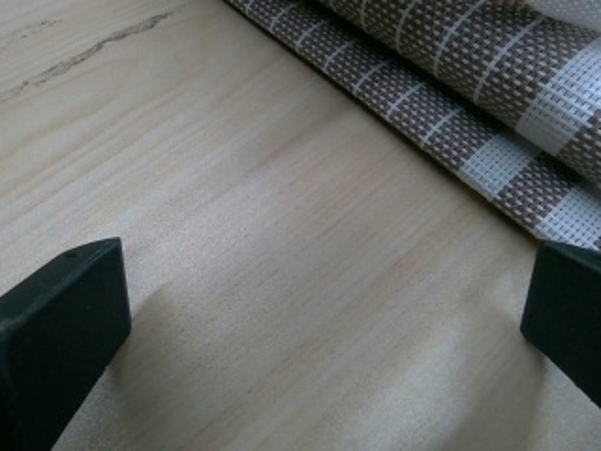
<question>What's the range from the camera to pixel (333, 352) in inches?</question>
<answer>about 3.8 inches</answer>
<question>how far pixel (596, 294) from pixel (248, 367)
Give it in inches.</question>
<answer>about 2.7 inches</answer>
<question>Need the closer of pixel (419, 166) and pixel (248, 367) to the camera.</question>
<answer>pixel (248, 367)</answer>
